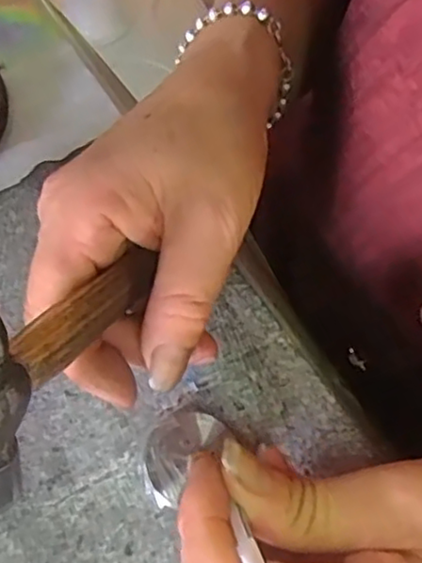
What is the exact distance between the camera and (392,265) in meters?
0.270

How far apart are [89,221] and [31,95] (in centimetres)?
20.1

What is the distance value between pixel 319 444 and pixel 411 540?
7.7cm

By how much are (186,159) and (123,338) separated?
0.066 metres

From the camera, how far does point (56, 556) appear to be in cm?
22.1

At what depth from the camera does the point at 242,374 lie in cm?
26.1

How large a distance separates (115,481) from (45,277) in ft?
0.275

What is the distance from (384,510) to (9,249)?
17.5 cm

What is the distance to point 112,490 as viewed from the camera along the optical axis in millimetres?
235

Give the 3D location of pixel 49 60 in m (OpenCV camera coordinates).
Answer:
(-0.097, -0.131, 0.386)

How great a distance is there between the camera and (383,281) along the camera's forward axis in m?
0.280

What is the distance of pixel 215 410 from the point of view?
0.254 metres

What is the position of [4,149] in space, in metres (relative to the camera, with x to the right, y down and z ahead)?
(-0.113, -0.072, 0.351)

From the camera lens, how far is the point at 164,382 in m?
0.216

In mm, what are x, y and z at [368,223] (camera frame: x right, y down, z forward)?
(60, -22, 267)

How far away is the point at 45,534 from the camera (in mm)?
224

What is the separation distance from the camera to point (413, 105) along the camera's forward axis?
0.232 meters
